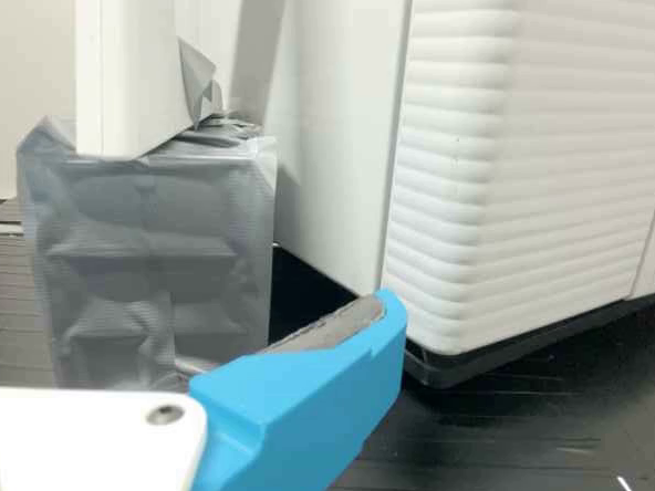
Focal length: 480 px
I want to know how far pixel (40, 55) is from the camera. The depth of pixel (40, 55) is 74.7 centimetres.
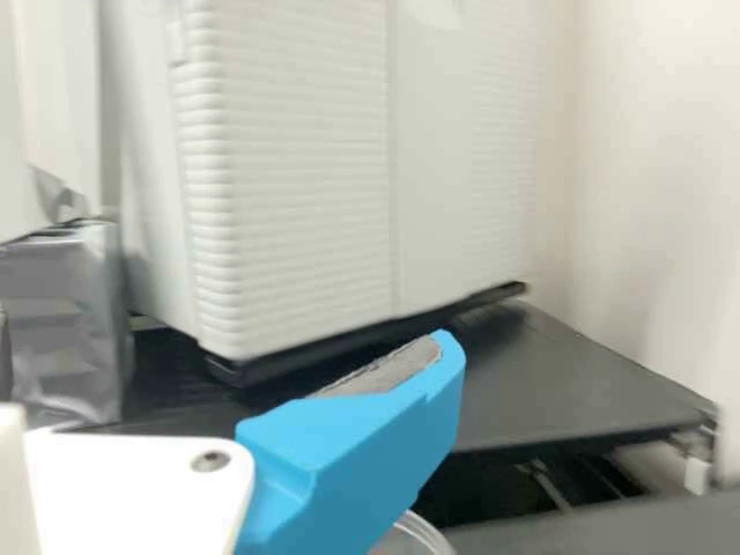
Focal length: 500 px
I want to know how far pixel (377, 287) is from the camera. The depth of pixel (377, 287) is 34.7 centimetres.
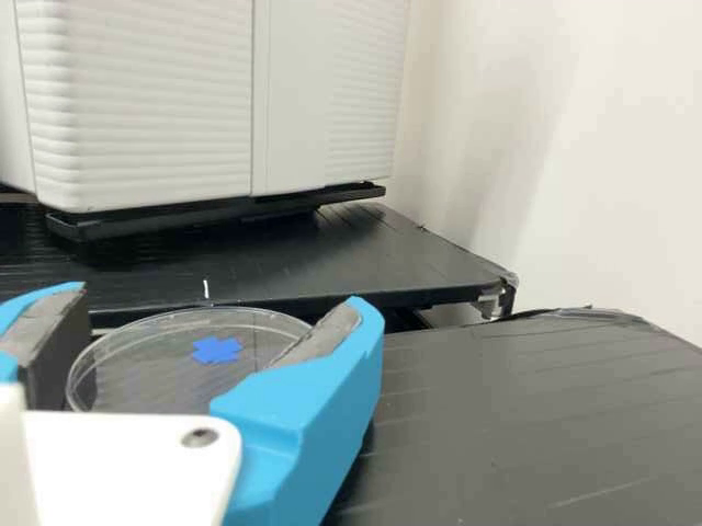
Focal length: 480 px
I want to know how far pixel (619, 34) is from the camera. The depth of pixel (619, 34) is 31.0 centimetres.
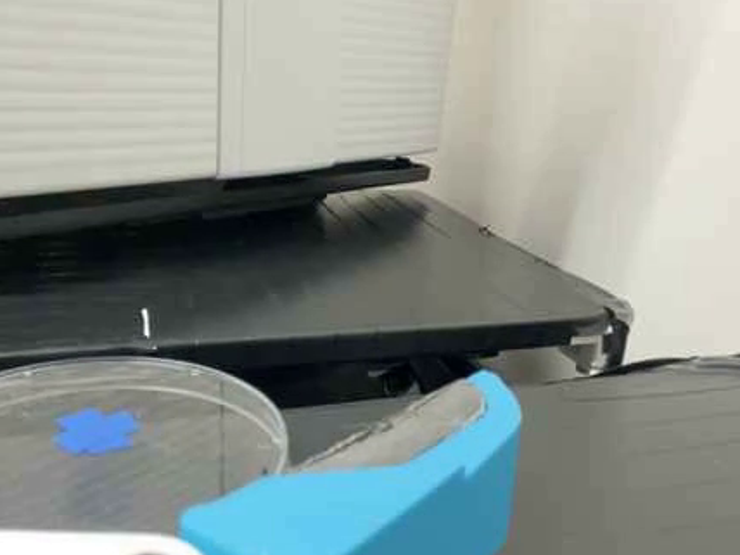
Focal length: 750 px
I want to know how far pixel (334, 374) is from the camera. The depth of pixel (334, 374) is 29.7 centimetres.
